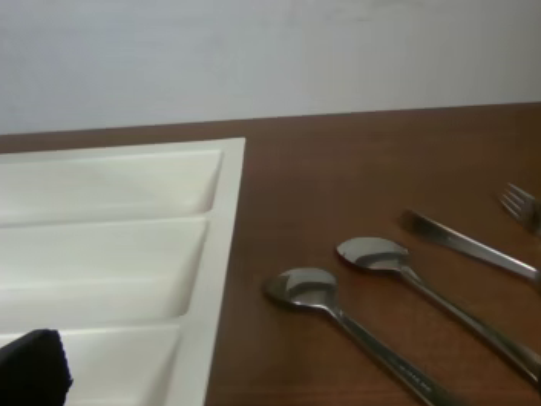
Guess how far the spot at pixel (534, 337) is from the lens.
approximately 30.1 cm
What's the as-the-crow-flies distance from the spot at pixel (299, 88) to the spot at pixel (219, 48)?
approximately 10.6 cm
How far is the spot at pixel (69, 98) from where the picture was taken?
approximately 62.3 cm
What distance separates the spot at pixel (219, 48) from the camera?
approximately 57.7 cm
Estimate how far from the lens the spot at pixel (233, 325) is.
approximately 33.4 cm
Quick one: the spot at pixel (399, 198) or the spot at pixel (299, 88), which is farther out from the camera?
the spot at pixel (299, 88)
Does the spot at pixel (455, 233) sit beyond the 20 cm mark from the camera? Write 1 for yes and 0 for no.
1
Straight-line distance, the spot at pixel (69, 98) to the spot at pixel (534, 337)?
approximately 56.3 cm
